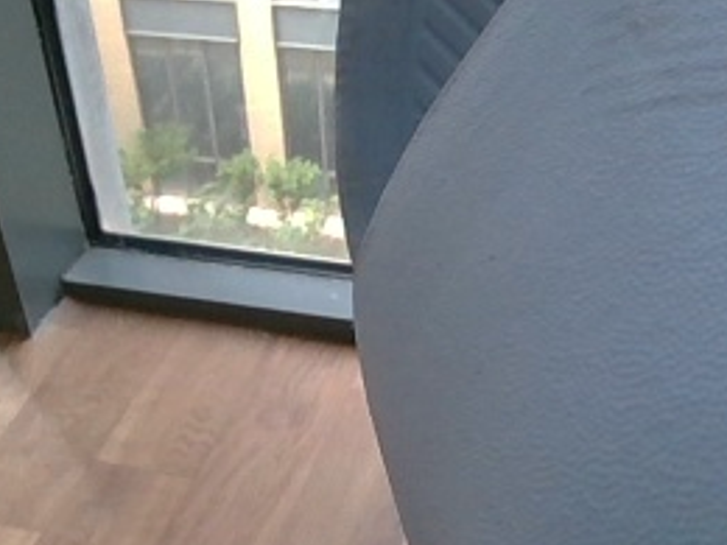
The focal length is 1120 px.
The camera is separated from the spot at (93, 501) by 99.6 cm.
Measured from the camera, the closer of the spot at (664, 459) and the spot at (62, 331) is the spot at (664, 459).
Along the camera's viewing axis, the spot at (513, 152) is 9.4 cm out.
The spot at (504, 331) lies at roughly 8.6 cm from the camera.
The image puts the spot at (418, 211) at a depth of 11.0 cm.
Seen from the camera, the spot at (85, 213) lies at a depth of 136.5 cm.
distance from the spot at (62, 331) to the spot at (85, 213) is roughly 18.2 cm
